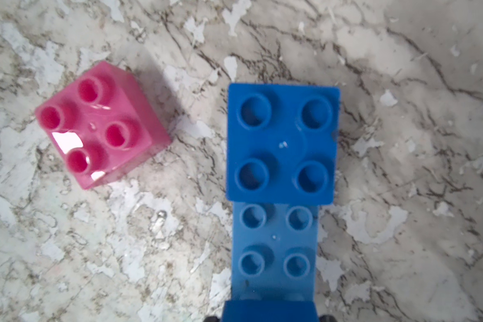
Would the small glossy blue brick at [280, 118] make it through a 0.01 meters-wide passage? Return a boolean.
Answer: false
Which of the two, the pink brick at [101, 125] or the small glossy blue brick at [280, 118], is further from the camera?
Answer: The pink brick is farther.
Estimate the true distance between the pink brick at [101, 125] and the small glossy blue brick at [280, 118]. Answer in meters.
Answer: They're about 0.066 meters apart.
